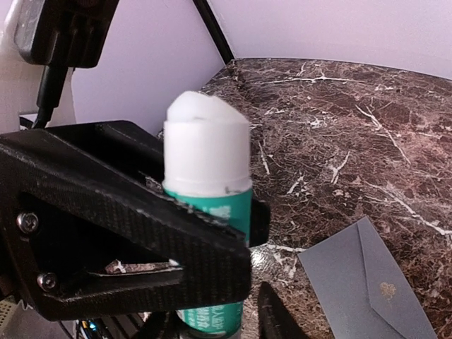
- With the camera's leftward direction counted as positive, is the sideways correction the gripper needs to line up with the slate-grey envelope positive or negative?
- negative
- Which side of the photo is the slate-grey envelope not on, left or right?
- left
